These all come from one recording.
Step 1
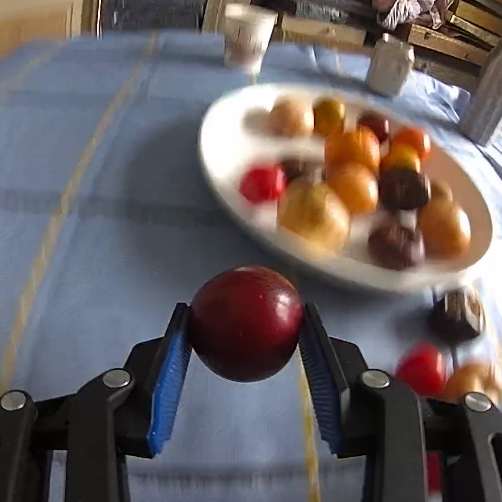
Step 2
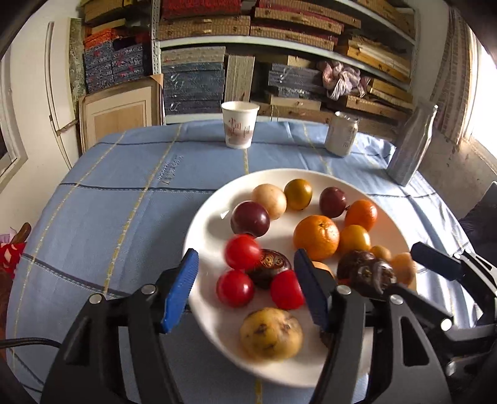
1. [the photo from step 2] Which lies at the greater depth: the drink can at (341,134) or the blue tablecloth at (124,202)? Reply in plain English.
Comparing the drink can at (341,134) with the blue tablecloth at (124,202), the object at greater depth is the drink can.
